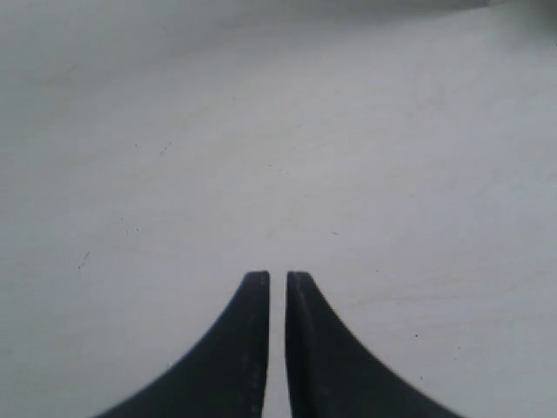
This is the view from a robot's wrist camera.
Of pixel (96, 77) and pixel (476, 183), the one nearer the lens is pixel (476, 183).
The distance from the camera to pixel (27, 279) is 376mm.
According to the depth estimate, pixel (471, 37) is 291mm from the camera.
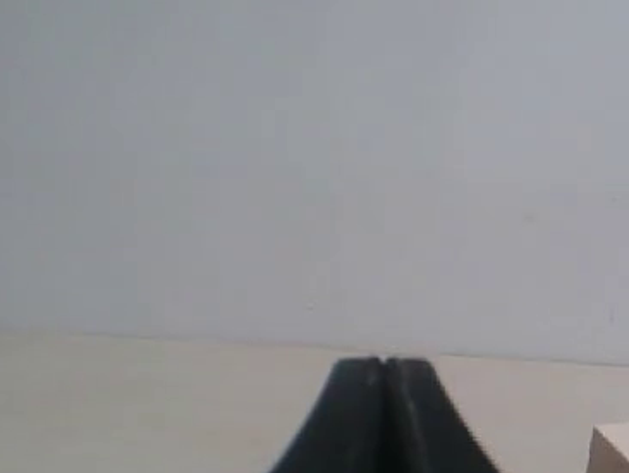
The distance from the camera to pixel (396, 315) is 704mm.
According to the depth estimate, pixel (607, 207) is 660mm from the camera.
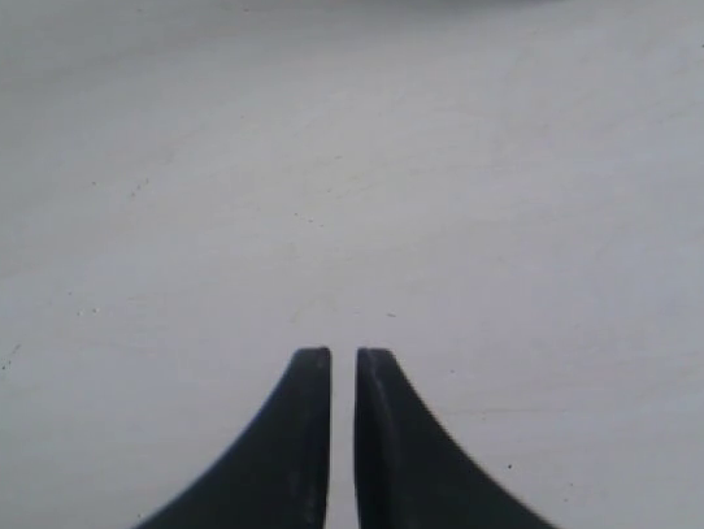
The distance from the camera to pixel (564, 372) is 314mm.
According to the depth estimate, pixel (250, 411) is 340mm from the camera.
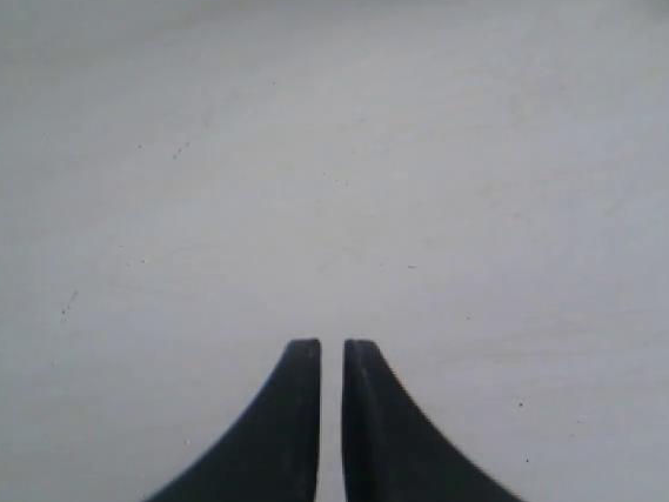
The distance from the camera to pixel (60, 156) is 352mm.
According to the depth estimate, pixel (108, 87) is 340mm from the camera.
